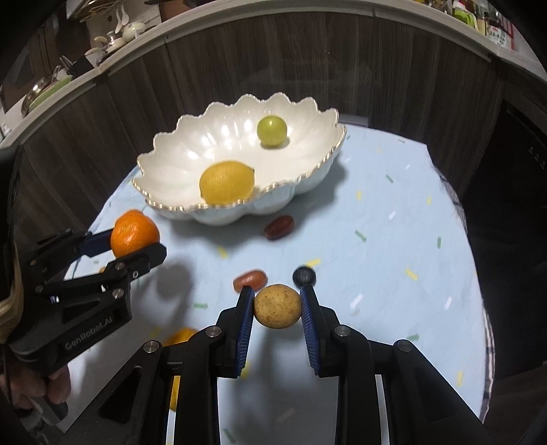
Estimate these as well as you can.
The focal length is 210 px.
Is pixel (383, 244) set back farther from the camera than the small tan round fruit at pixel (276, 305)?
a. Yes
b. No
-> a. Yes
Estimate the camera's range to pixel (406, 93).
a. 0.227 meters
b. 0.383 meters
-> b. 0.383 meters
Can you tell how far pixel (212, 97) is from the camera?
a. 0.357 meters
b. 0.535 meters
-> b. 0.535 meters
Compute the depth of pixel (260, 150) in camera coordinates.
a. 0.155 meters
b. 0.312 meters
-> b. 0.312 meters
